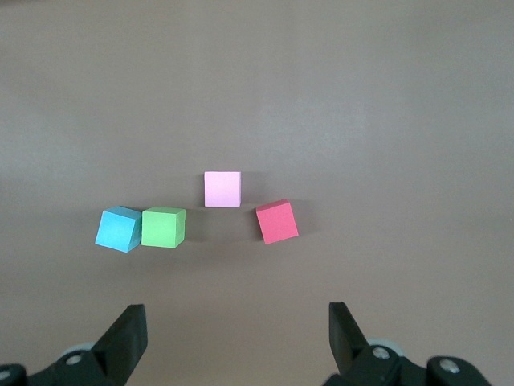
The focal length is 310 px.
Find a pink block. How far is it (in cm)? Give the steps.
Pixel: (275, 216)
Endpoints: (260, 226), (293, 216)
Apparent size = √((293 - 260)² + (226 - 216)²) = 34 px
True size ≈ 5.8 cm
Distance from the camera = focal length × true size / apparent size = 310 × 5.8 / 34 = 52.9 cm
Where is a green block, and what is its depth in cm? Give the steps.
Pixel: (163, 223)
Endpoints: (142, 226), (184, 228)
Apparent size = √((184 - 142)² + (228 - 226)²) = 42 px
True size ≈ 7.2 cm
Distance from the camera = focal length × true size / apparent size = 310 × 7.2 / 42 = 53.1 cm
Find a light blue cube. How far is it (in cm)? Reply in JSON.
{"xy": [118, 233], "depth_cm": 53.4}
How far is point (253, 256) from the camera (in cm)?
59.9
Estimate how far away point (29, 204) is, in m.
0.589
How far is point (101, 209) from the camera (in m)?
0.590
